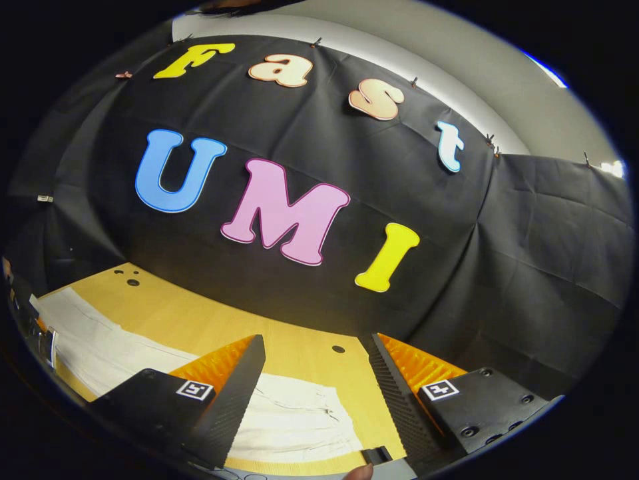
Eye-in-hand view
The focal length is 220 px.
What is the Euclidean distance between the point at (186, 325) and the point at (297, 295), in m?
Roughly 0.398 m.
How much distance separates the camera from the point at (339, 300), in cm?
Depth: 76.0 cm.
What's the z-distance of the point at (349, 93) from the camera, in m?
I'd say 0.570 m.
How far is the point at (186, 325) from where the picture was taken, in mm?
Roughly 508 mm.
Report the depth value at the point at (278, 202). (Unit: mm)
About 609 mm.
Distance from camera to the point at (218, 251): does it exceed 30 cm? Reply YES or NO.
YES
